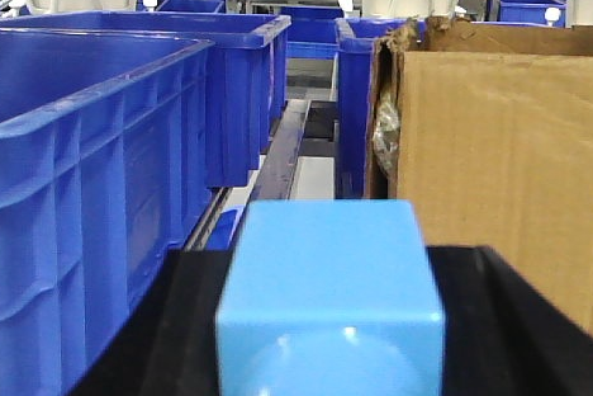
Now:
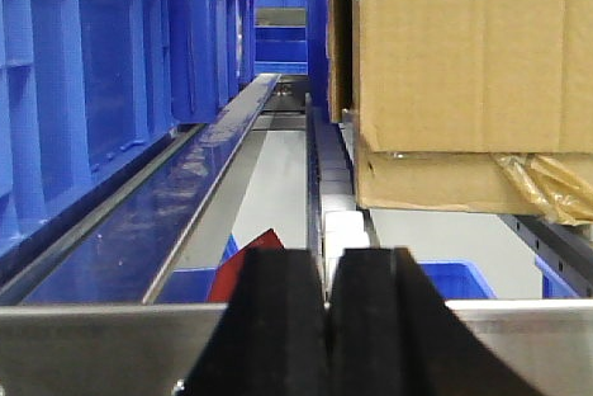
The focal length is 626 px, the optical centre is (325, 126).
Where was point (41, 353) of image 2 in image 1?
out of view
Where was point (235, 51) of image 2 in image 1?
[267, 101]
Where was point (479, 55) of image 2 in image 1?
[513, 248]
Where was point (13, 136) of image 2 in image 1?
[61, 333]
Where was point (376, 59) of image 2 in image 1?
hidden
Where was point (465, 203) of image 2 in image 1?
hidden
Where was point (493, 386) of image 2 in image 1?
on the gripper
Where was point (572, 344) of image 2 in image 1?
out of view
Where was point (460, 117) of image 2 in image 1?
hidden
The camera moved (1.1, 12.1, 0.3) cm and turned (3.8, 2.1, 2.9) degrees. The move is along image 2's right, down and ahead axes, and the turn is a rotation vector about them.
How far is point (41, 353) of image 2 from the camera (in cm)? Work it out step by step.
Same point in image 1: out of view, so can't triangulate
Depth: about 19.6 cm
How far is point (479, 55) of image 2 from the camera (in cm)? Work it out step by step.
Same point in image 1: (513, 248)
Lens distortion: small
Without the rotation = (513, 248) rotated by (-3.8, -2.1, -2.9) degrees = (498, 281)
Disparity in y = 281 - 55 = 226 px
Pixels from centre = 281 - 126 = 155 px
Depth = (focal length * move down - pixels from centre * move ahead) / disparity = (626 * 12.1 - 155 * 0.3) / 226 = (7574.6 - 46.5) / 226 = 7528.1 / 226 = 33.3 cm
